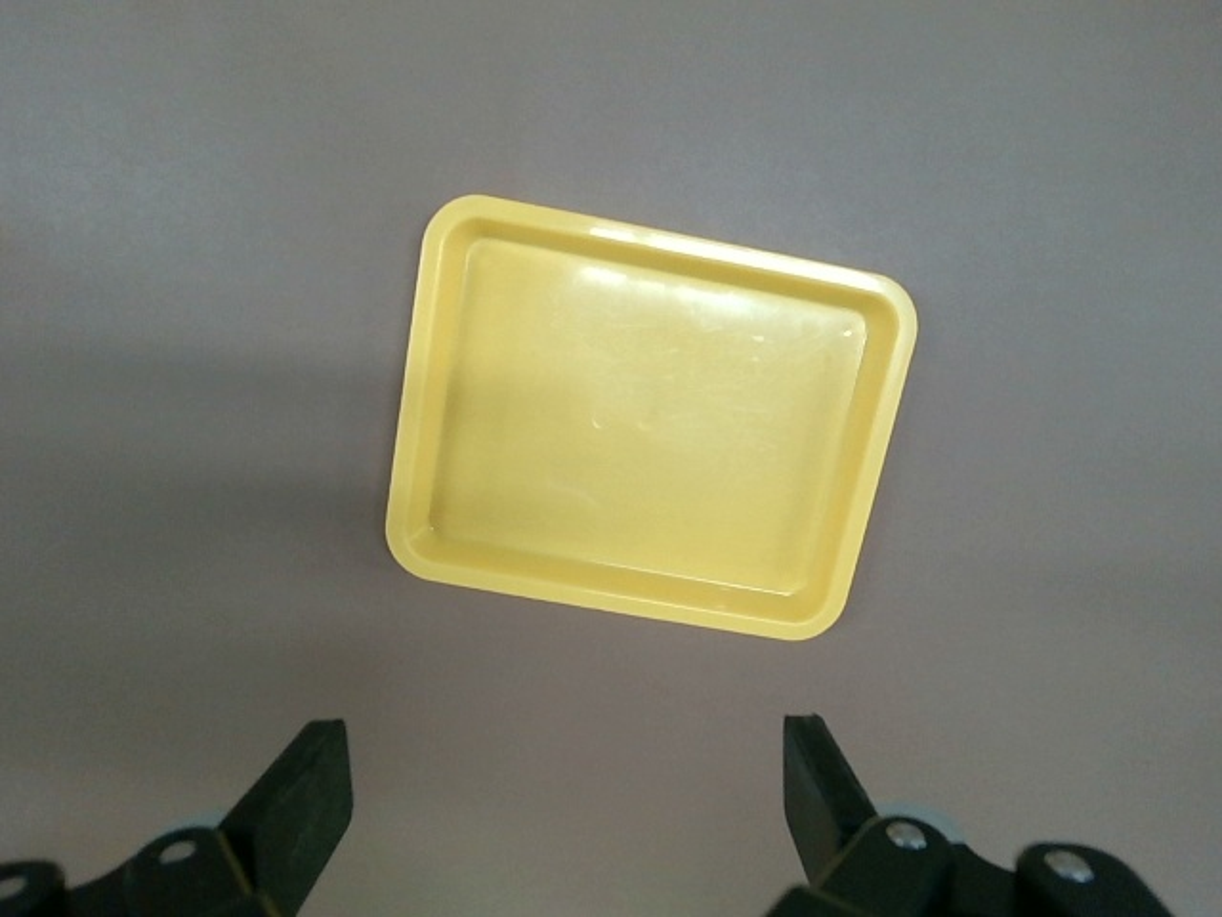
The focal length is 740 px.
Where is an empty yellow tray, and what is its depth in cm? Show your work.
Location: (650, 440)
Edge pixels: (405, 378), (882, 465)
Span in pixels = √((882 − 405)² + (465 − 378)²) = 485 px
Actual span ≈ 33.6 cm
Depth = focal length × actual span / span in pixels = 740 × 33.6 / 485 = 51.3 cm
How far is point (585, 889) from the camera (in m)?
0.611
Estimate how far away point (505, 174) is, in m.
0.497
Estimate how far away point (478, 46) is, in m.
0.481
